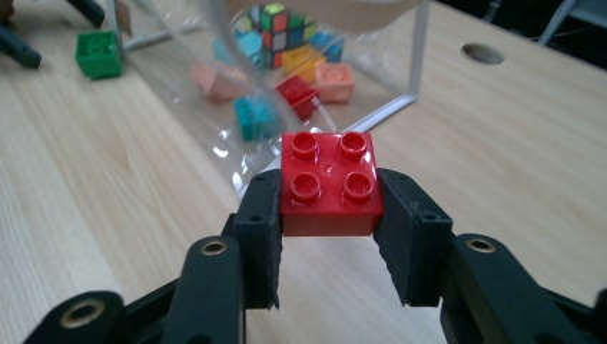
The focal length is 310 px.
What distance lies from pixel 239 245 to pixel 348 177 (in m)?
0.041

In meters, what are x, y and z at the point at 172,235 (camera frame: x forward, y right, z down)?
(0.199, -0.084, 0.041)

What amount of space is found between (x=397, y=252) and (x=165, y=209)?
175 millimetres

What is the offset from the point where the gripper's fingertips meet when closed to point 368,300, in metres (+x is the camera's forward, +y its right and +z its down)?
(0.069, 0.029, 0.068)

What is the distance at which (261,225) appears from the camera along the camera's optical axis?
71mm

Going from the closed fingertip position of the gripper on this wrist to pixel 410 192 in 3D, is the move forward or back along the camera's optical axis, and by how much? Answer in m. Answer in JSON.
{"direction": "back", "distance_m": 0.027}

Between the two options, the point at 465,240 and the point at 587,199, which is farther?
the point at 587,199

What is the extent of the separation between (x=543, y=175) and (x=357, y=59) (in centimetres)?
21.0

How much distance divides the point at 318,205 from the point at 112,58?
283 mm

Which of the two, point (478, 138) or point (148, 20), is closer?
point (478, 138)

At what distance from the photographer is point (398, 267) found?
3.23 inches

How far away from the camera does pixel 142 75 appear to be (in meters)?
0.304

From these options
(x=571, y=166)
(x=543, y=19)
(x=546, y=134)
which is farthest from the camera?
(x=543, y=19)

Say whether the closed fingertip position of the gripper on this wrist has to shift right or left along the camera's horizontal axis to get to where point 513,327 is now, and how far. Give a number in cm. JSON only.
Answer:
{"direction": "right", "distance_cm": 2.3}

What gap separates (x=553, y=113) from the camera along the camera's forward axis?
0.308 m

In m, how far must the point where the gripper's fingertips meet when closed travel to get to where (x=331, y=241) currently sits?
0.100

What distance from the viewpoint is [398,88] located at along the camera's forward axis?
0.319 m

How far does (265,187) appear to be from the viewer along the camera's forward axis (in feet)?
0.299

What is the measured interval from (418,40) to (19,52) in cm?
35.3

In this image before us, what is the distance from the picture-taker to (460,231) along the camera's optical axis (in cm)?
21.5

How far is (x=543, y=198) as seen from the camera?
0.781ft

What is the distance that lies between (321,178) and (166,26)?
0.362m

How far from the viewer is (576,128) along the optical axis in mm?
296

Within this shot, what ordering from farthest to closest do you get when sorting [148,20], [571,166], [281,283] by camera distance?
[148,20], [571,166], [281,283]

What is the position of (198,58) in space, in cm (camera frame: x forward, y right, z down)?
(32.8, -11.1, -12.0)

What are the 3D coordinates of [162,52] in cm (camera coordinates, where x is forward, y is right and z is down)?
(33.2, -15.0, -12.8)
